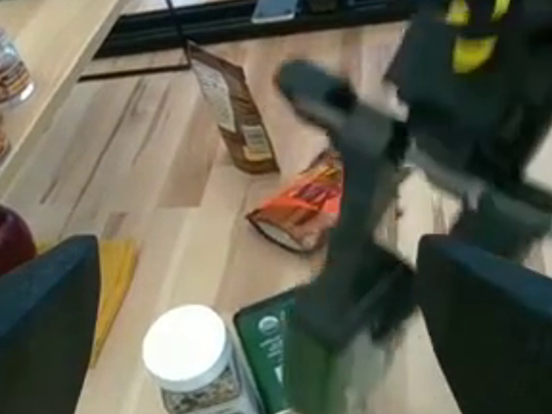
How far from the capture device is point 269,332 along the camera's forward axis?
40.9 centimetres

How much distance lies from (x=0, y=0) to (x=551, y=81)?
22.68 inches

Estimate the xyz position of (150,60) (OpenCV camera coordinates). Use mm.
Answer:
(-159, -184, 756)

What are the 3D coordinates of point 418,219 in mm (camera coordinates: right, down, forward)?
(107, 8, 495)

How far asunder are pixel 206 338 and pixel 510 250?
151 millimetres

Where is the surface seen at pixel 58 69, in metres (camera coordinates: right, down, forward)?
(-0.176, -0.111, 0.478)

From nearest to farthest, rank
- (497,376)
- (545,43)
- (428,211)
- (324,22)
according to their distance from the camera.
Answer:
1. (497,376)
2. (545,43)
3. (428,211)
4. (324,22)

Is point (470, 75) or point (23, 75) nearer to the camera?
point (470, 75)

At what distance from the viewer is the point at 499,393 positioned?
89 millimetres

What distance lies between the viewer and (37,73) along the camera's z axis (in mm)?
484

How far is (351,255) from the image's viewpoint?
0.286 metres

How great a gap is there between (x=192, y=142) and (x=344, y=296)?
1.247 feet

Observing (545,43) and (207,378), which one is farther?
(207,378)

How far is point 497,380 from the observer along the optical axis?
0.293 feet

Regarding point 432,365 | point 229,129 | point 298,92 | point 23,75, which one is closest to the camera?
point 298,92

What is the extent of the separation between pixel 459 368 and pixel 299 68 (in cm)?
23.4

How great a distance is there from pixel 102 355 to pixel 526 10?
0.368 metres

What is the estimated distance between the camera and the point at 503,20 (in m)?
0.221

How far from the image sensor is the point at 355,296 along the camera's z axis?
0.271m

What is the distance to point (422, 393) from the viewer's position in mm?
398

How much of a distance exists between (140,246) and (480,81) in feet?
1.196

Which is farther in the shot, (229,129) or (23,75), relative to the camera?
(229,129)

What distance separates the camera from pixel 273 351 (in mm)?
399
